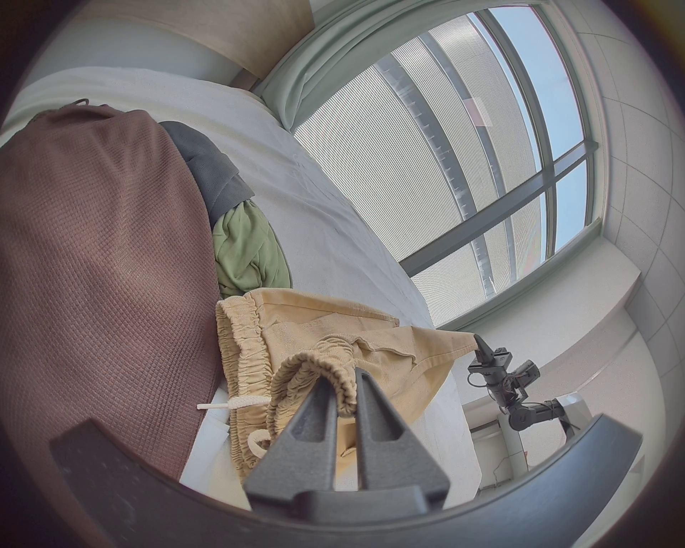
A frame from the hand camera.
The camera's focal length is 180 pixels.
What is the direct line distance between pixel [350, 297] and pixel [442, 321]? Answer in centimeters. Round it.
~191 centimeters
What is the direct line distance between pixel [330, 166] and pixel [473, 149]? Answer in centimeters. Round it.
~99 centimeters
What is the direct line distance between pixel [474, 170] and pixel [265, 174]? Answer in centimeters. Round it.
~142 centimeters
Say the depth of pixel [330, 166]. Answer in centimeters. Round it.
~100 centimeters
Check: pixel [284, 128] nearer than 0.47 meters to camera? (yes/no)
no
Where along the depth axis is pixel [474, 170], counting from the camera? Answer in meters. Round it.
~1.04 meters
